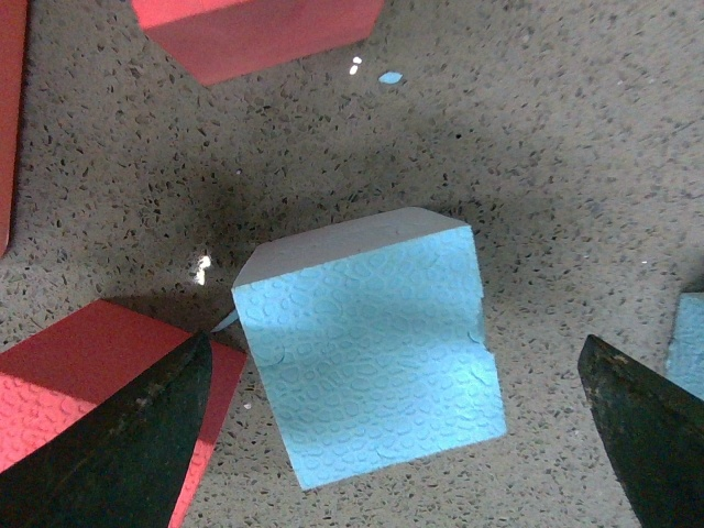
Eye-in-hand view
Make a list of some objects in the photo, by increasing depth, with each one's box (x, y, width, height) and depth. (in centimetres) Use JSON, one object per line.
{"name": "light blue foam block", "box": [233, 209, 273, 279], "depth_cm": 10.4}
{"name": "red block", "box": [0, 300, 246, 228], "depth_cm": 10.5}
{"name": "red block", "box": [132, 0, 252, 85], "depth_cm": 10.8}
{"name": "light blue foam block", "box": [667, 293, 37, 106], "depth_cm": 17.5}

